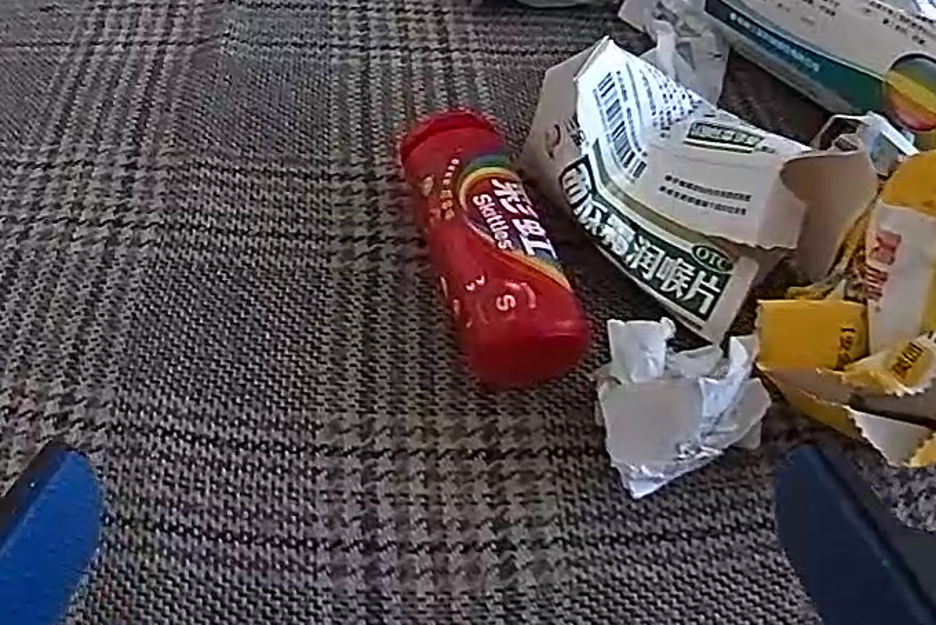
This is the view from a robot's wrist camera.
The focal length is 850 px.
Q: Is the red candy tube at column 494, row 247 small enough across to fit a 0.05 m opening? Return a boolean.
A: True
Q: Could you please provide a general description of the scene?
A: A red Skittles container lies on a patterned fabric surface beside torn and crumpled packaging in white and yellow. The packaging is gathered toward the right, while the left side of the surface is mostly clear. Two blue gripper fingers are visible at the lower edges of the view.
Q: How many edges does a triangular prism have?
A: Nine edges
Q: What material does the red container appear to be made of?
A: Plastic
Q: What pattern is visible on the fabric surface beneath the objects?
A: The fabric has a woven plaid pattern with houndstooth-like checks.
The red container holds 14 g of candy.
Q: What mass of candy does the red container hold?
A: The red container holds 14 g of candy.
